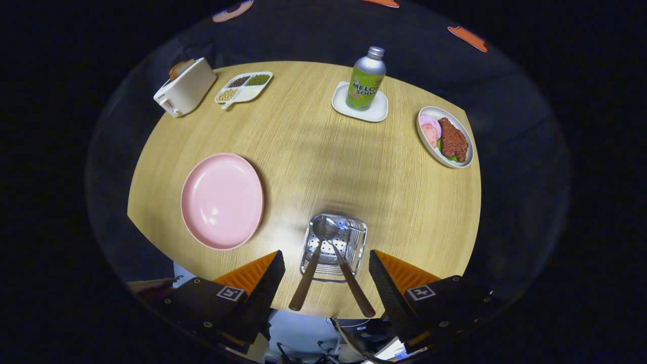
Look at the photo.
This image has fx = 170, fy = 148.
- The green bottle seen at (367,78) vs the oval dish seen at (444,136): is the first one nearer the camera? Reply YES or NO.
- YES
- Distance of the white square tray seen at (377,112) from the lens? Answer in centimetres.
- 33.9 centimetres
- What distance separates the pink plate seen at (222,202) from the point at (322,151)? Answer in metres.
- 0.233 metres
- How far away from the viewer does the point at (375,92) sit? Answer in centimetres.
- 26.9 centimetres
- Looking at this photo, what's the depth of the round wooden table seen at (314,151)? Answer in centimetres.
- 31.9 centimetres
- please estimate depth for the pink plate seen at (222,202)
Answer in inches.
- 11.1 inches
